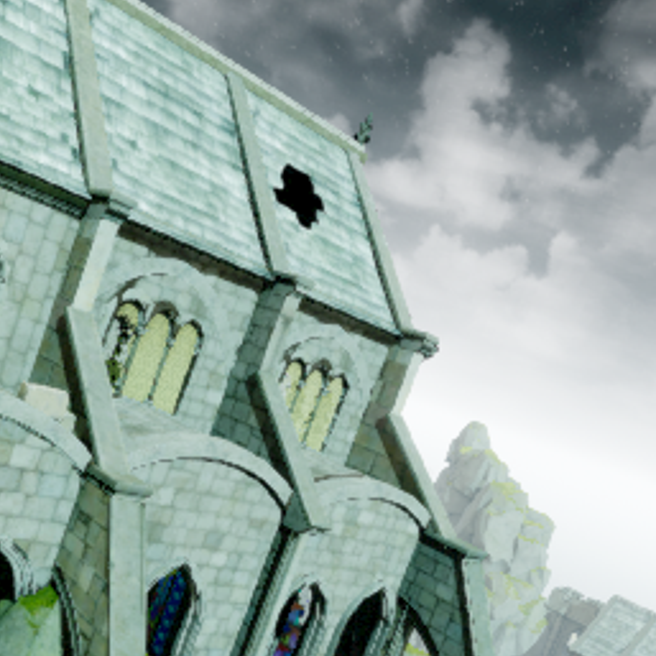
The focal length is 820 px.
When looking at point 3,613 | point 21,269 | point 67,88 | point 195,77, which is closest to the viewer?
point 3,613

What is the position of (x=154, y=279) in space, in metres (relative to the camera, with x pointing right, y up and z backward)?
(-4.26, 1.15, -19.39)

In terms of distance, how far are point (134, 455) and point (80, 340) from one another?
2703 mm

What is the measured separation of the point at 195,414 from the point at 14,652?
8634 millimetres

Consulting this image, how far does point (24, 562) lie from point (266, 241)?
36.2 ft

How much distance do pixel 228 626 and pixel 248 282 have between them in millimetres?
8724

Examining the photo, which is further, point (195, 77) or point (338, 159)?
point (338, 159)

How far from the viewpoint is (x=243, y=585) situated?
18.9 meters

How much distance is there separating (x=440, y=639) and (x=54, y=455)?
12.8 m

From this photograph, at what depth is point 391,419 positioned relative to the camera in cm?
2525

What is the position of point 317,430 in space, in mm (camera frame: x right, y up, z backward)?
(-554, -3398, -27189)

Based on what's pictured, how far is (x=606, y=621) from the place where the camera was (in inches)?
3296

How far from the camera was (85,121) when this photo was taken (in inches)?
723

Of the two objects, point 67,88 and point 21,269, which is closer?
point 21,269

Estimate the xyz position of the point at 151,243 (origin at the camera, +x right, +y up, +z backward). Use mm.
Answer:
(-4262, 1972, -19146)

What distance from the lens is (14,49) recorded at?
1799 cm

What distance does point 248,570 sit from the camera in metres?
18.9

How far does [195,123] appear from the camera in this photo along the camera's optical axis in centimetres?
2266

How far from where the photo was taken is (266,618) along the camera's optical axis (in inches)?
742

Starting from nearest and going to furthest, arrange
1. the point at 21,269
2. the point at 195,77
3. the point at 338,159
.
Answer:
the point at 21,269
the point at 195,77
the point at 338,159

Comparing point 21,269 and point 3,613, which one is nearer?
point 3,613

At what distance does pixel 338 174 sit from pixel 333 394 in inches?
283

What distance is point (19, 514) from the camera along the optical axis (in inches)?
550
